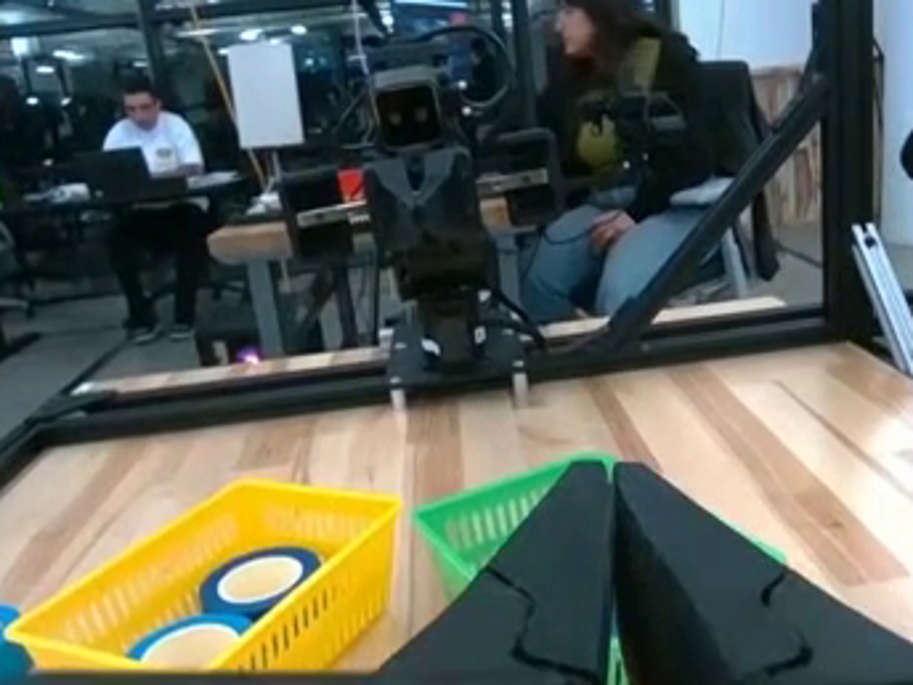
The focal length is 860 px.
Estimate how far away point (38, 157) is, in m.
4.062
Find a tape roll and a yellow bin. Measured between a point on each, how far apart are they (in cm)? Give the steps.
Tape roll: pixel (248, 588), depth ≈ 43.1 cm
Yellow bin: pixel (311, 633), depth ≈ 38.1 cm
Offset across the image ≈ 4.5 cm
Depth offset = 43.1 − 38.1 = 5.0 cm
Total distance = √(offset across the image² + depth offset²) = √(4.5² + 5.0²) = 6.7 cm
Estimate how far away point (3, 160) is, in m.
4.053
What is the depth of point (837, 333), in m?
0.791
